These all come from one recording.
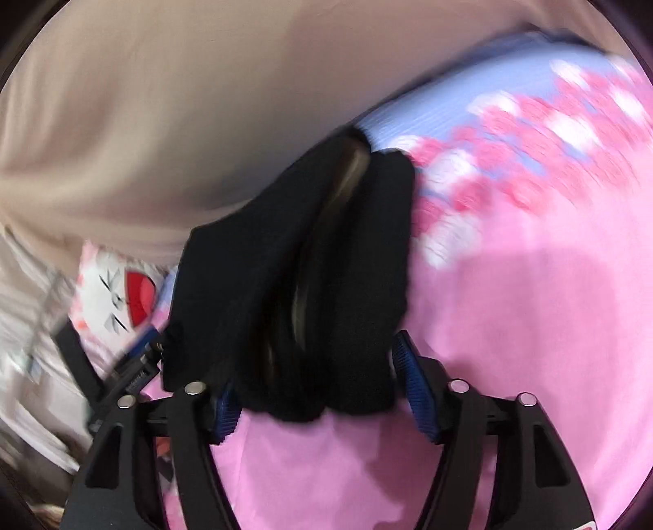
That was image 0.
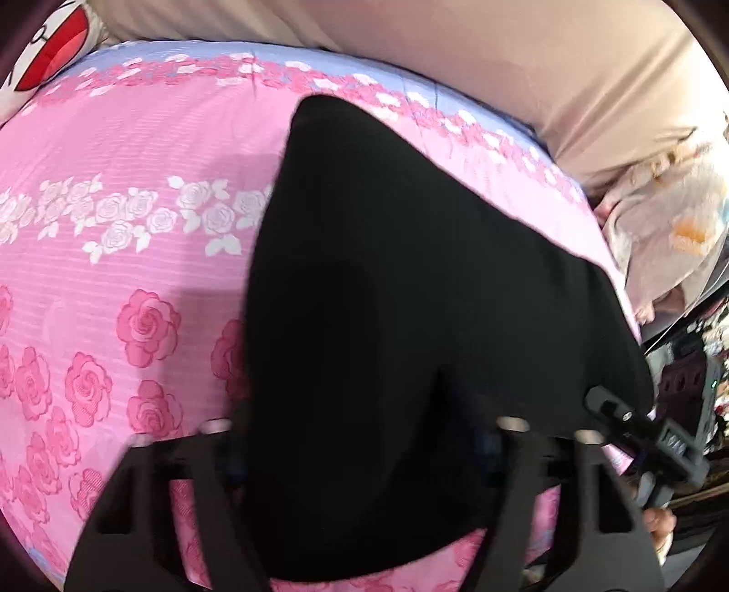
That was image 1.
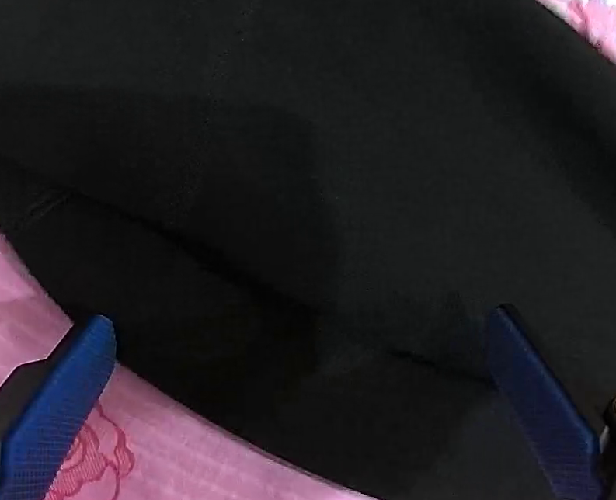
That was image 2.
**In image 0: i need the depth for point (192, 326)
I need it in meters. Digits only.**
0.195

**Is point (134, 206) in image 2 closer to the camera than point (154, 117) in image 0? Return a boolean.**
true

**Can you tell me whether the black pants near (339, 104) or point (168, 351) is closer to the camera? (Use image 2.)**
point (168, 351)

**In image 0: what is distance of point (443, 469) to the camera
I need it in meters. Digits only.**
0.043

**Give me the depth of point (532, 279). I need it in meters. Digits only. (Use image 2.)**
0.158

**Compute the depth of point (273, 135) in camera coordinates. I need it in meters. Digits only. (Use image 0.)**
0.234

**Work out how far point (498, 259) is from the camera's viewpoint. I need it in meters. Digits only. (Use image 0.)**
0.108

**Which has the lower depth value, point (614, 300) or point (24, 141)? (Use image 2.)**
point (24, 141)

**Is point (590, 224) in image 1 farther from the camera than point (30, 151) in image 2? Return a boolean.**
true

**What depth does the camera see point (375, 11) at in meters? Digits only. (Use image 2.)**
0.155

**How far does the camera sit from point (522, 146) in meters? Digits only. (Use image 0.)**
0.118

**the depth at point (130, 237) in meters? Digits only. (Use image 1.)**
0.100

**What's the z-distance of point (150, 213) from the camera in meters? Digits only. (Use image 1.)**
0.109

